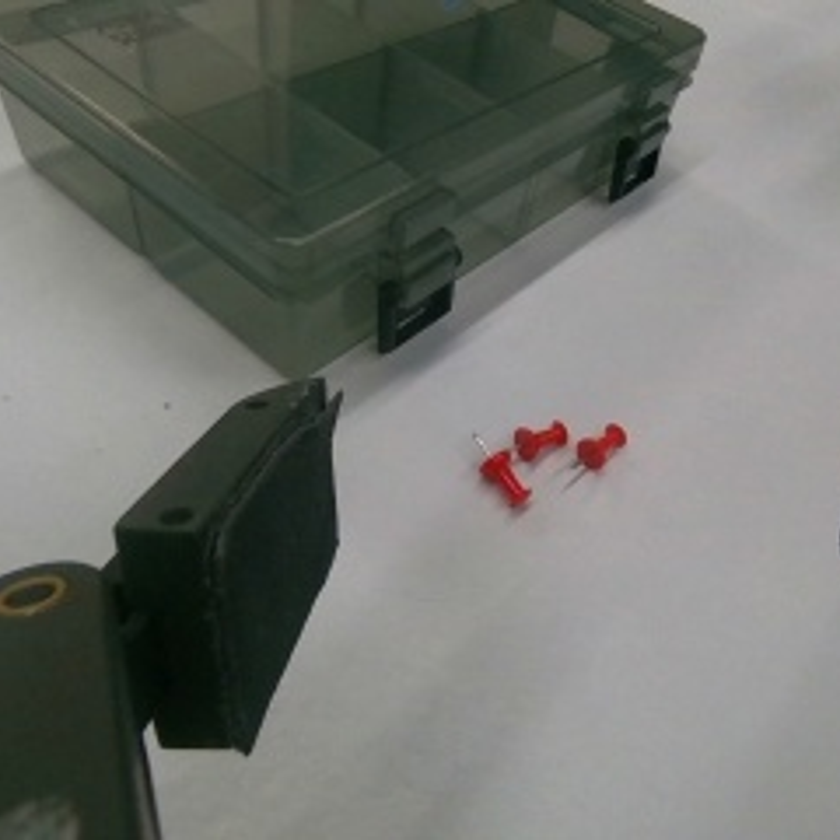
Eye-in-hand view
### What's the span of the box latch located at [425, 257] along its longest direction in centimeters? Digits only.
4.2

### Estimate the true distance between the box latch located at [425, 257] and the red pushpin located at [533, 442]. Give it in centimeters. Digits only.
5.6

